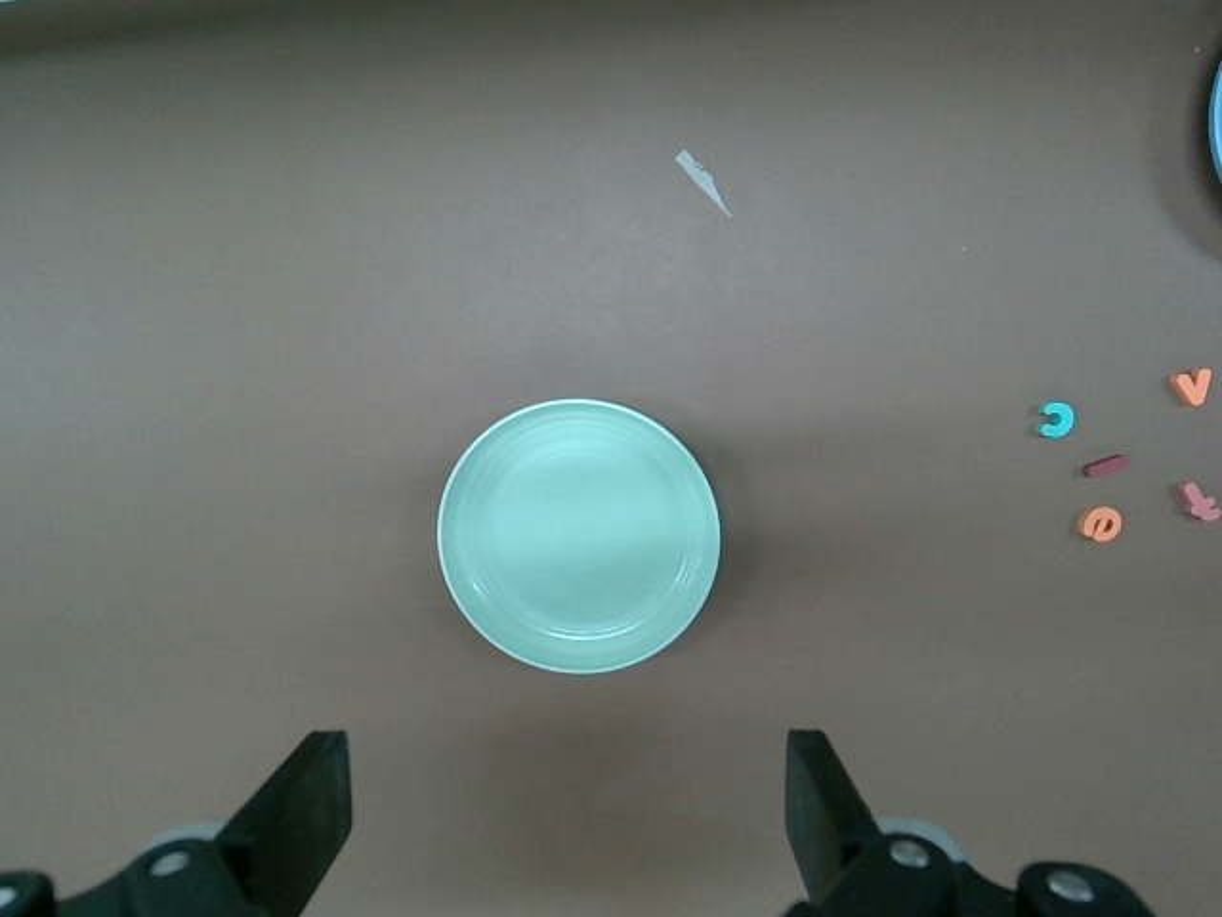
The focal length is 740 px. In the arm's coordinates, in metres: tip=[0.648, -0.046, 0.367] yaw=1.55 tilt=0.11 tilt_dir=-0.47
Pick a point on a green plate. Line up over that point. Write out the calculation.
Green plate: pixel (579, 533)
Where the gripper would land: (627, 457)
Offset right in the image ~ -0.036 m
Offset up in the image ~ -0.056 m
Image right, in the arm's axes = (cos(yaw), sin(yaw)) = (cos(1.55), sin(1.55)) = (0.021, 1.000)
Image up, in the arm's axes = (-sin(yaw), cos(yaw)) = (-1.000, 0.021)
Move = offset right * image right + offset up * image up = -0.036 * (0.021, 1.000) + (-0.056) * (-1.000, 0.021) = (0.055, -0.037) m
Target = tip + move = (0.648, -0.046) + (0.055, -0.037) = (0.703, -0.083) m
Length of the move = sqrt(0.055**2 + (-0.037)**2) = 0.066 m
Already lined up (within 0.02 m)? 0.066 >= 0.02, so no
